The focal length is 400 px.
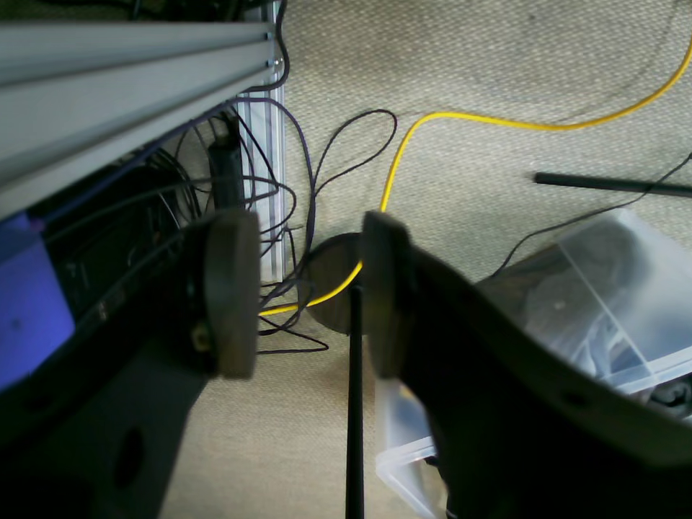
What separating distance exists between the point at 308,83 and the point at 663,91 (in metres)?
0.491

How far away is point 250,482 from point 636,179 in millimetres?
1182

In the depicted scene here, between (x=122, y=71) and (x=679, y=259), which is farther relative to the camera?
(x=679, y=259)

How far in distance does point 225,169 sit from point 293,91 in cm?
15.5

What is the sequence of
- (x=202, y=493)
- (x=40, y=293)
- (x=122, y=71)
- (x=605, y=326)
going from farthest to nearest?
(x=202, y=493) > (x=605, y=326) > (x=122, y=71) > (x=40, y=293)

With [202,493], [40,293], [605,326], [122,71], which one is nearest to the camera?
[40,293]

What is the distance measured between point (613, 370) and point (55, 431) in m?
0.595

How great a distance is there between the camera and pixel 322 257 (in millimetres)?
709

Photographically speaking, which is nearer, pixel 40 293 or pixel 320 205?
pixel 40 293

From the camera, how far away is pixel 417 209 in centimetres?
67.9

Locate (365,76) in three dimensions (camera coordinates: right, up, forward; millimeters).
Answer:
(25, 263, 574)

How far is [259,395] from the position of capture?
0.948 m

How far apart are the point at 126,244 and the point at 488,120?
54.9 centimetres

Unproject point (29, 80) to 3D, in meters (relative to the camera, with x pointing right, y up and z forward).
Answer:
(-0.116, 0.066, 0.134)

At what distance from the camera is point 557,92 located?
585 mm

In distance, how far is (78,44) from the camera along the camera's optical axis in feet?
0.518

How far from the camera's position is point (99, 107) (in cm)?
17.2

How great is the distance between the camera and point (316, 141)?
62.2 cm

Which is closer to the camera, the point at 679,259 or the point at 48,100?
the point at 48,100

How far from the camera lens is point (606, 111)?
59.7 centimetres

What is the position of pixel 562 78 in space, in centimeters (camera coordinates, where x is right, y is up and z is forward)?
(29.7, 25.0, 57.6)

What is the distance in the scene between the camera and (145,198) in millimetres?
560
